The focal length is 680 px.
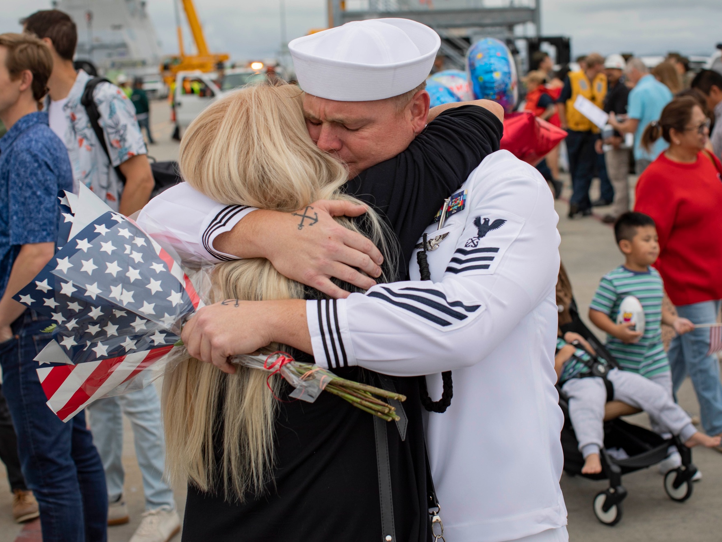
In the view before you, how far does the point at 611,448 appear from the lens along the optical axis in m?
3.74

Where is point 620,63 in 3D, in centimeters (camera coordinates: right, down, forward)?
(430, -344, 1145)

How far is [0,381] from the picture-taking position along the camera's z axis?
542 cm

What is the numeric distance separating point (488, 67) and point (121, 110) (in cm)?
197

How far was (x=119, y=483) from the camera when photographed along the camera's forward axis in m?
3.57

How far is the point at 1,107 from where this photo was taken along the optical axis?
287 cm

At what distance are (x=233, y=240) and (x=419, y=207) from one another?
0.42m

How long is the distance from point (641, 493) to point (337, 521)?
2.86 metres

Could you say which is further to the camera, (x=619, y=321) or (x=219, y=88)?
(x=219, y=88)

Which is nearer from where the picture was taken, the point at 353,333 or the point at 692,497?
the point at 353,333

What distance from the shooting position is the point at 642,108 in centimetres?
803

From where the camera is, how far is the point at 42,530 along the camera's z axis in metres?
2.72

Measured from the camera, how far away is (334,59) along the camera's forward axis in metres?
1.50

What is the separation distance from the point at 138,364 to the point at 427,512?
71cm

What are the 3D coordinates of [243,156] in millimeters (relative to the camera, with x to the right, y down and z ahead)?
(-248, -243, 1443)

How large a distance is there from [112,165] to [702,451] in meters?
3.72

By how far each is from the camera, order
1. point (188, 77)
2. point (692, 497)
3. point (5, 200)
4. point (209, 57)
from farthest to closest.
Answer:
point (209, 57) → point (188, 77) → point (692, 497) → point (5, 200)

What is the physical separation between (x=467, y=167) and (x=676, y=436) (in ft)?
8.51

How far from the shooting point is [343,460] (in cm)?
146

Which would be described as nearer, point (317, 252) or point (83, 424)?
point (317, 252)

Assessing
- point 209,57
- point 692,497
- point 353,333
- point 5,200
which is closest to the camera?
point 353,333

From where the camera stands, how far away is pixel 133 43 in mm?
71053

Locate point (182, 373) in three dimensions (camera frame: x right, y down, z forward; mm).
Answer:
(-418, 240, 1587)
